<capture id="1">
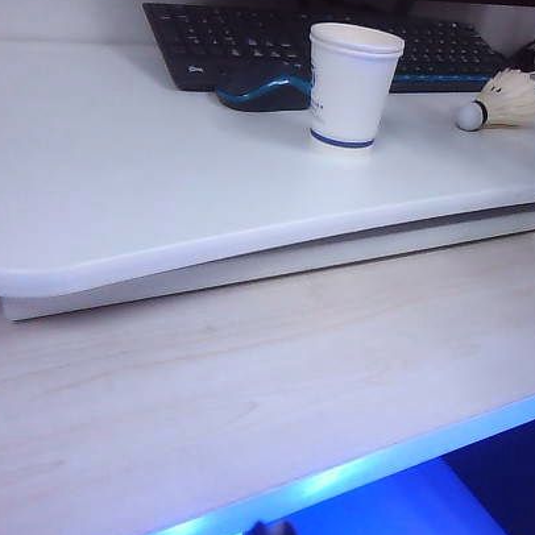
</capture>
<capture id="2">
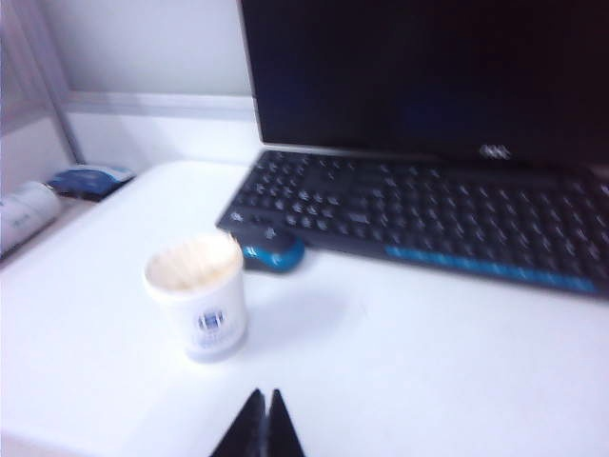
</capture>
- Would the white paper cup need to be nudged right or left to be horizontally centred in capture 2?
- right
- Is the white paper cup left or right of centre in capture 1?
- right
